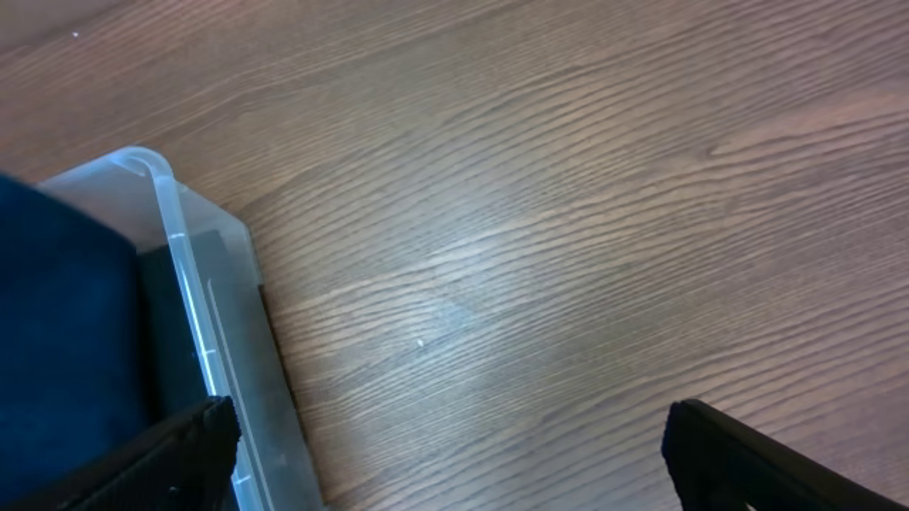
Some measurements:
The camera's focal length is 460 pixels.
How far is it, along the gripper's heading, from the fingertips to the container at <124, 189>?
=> 0.253 meters
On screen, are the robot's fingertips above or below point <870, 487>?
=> above
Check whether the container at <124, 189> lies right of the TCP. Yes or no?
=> no
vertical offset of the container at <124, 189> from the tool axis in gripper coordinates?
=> down: 0.026 meters
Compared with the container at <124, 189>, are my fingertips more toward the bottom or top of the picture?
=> bottom
